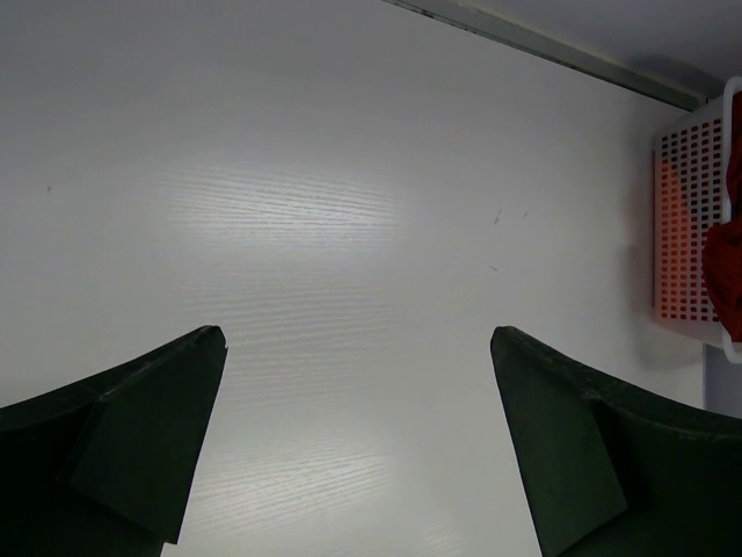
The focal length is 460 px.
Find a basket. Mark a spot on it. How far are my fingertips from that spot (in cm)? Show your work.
Where the fingertips would meet: at (356, 334), depth: about 14.9 cm
Basket: at (691, 150), depth: about 57.6 cm
Ahead = object depth - fingertip depth = 57.6 - 14.9 = 42.7 cm
Right of the fingertips: about 41.3 cm
Down from the fingertips: about -18.9 cm
Straight-line distance = sqrt(ahead^2 + right^2 + down^2) = sqrt(42.7^2 + 41.3^2 + (-18.9)^2) = 62.3 cm
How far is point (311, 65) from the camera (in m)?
0.377
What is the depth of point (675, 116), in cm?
66.9
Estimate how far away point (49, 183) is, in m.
0.285
